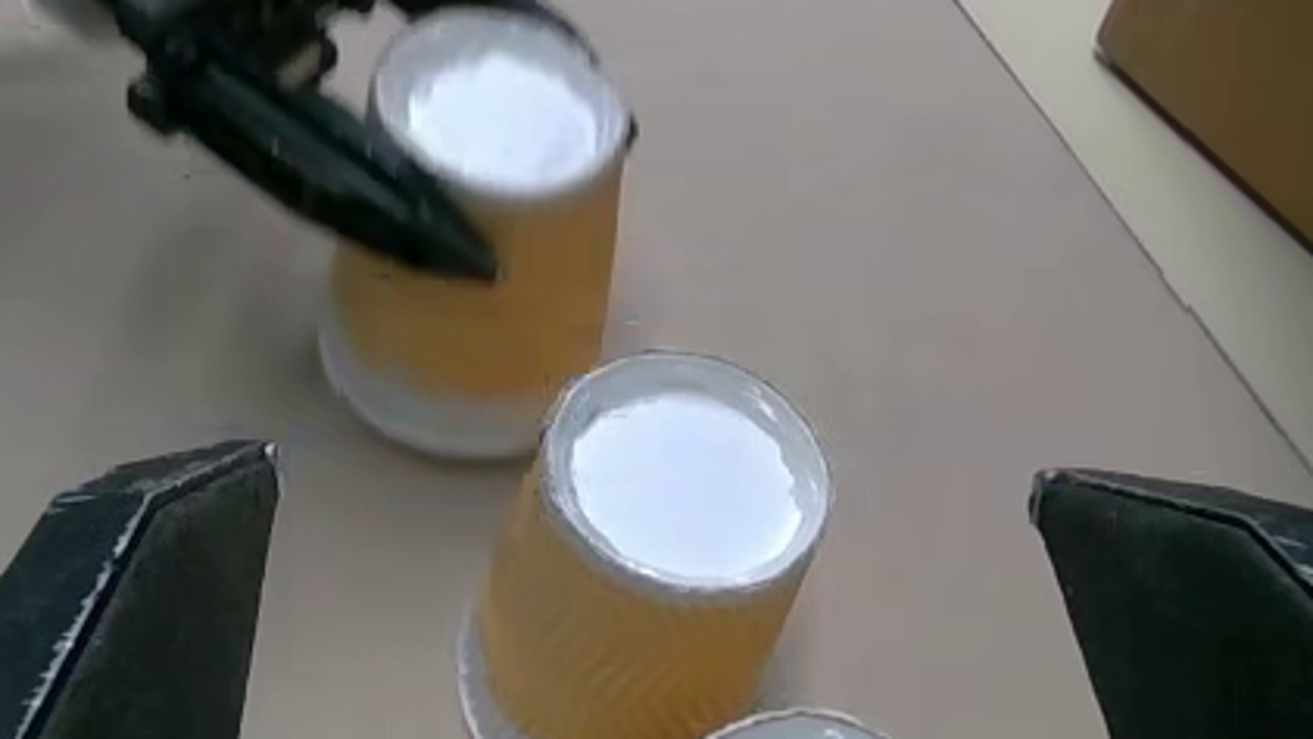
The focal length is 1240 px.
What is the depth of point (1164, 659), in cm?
8.4
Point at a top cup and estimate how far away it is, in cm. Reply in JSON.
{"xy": [488, 98], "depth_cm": 26.3}
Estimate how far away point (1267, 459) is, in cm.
36.1
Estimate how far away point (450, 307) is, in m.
0.27
